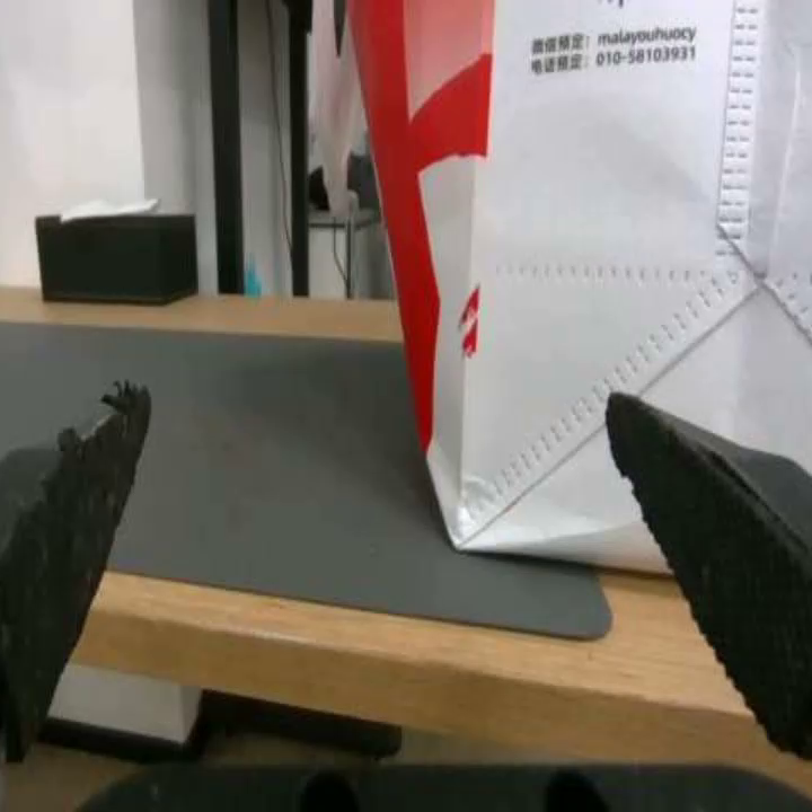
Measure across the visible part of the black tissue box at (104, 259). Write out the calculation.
Real span ≈ 22.4 cm
Endpoints: (40, 259), (195, 259)
Span in the image = 195 - 40 = 155 px
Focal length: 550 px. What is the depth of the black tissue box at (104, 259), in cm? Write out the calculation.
Distance = focal length × real span / span in the image = 550 × 22.4 / 155 = 79.5 cm
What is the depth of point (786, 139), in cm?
20.2
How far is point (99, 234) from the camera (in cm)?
77.9
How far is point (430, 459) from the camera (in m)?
0.288
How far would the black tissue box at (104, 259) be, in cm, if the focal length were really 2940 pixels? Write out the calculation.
Distance = focal length × real span / span in the image = 2940 × 22.4 / 155 = 424.9 cm
